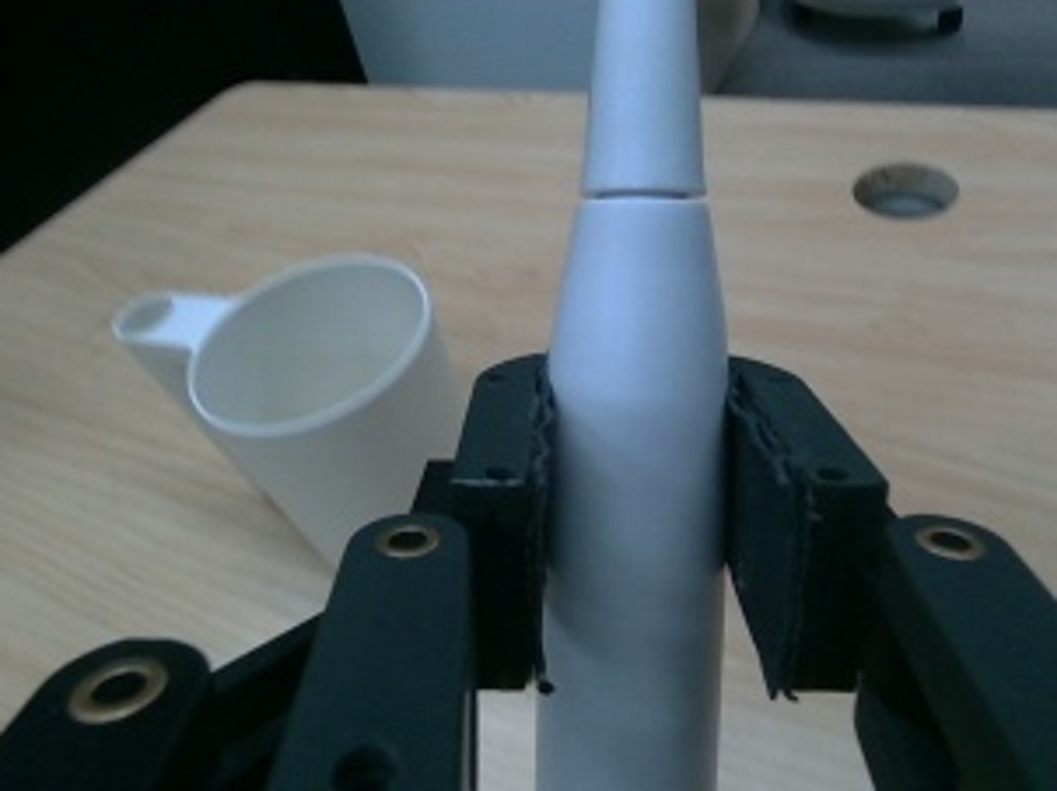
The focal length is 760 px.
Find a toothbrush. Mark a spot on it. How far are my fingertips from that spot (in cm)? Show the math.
Where the fingertips would meet: at (625, 429), depth ≈ 11.2 cm
Toothbrush: at (635, 407), depth ≈ 9.0 cm
Forward = object depth - fingertip depth = 9.0 - 11.2 = -2.2 cm
Right of the fingertips ≈ -0.1 cm
Down from the fingertips ≈ -0.4 cm
Total distance = √(forward² + right² + down²) = √((-2.2)² + (-0.1)² + (-0.4)²) = 2.2 cm
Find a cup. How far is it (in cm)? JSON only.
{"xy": [316, 390], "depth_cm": 26.5}
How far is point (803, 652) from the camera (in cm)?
7.8
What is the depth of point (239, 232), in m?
0.473
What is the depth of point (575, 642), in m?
0.095
